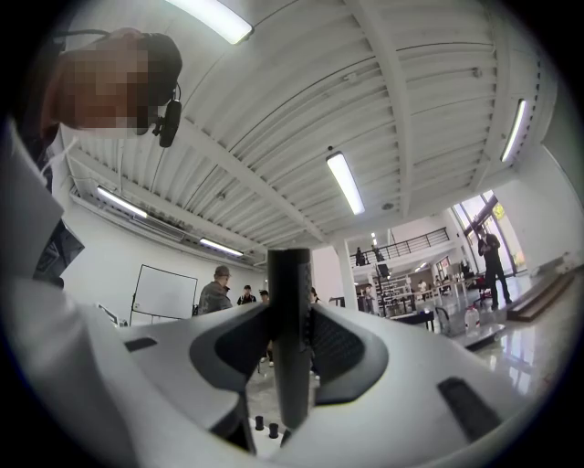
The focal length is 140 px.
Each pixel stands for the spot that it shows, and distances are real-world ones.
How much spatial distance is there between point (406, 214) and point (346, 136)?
7.188 feet

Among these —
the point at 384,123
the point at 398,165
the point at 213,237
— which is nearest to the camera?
the point at 384,123

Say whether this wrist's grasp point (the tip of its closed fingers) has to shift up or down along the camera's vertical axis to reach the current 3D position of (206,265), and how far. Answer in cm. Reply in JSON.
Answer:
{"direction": "down", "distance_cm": 95.9}

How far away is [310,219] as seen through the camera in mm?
2880

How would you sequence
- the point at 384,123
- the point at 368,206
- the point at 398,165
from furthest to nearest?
the point at 368,206
the point at 398,165
the point at 384,123

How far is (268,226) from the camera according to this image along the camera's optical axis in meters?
3.062

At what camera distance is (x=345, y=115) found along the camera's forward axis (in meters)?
1.113

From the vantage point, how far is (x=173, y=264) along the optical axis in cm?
288.8

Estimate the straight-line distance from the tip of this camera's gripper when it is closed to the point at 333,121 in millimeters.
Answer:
1668

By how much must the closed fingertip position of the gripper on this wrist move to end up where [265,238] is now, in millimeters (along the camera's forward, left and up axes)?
(3483, 710, -123)

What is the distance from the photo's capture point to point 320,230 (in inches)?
129.90

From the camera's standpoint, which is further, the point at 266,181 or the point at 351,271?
the point at 351,271

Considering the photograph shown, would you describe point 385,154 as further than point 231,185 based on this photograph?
No

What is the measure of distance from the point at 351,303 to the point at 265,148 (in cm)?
303.6

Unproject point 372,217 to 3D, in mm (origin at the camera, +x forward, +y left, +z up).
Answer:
(2833, -1814, 323)

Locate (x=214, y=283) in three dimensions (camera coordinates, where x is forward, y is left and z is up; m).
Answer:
(1.419, 0.897, -0.608)

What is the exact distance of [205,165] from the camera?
5.217 ft

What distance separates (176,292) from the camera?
2.132 m

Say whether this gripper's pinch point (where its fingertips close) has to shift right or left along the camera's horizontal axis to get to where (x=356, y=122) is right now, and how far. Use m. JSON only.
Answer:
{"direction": "right", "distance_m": 0.691}

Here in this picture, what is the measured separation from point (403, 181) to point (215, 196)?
3064 millimetres

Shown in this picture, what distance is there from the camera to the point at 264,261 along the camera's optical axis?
4348 millimetres

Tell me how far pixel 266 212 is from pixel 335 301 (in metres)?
2.636

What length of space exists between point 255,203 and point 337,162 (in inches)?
61.34

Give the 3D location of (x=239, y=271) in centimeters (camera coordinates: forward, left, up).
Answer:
(449.5, 182.2, -137.0)

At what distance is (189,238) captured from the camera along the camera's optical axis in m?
3.390

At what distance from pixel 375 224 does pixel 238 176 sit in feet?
9.502

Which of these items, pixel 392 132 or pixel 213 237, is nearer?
pixel 392 132
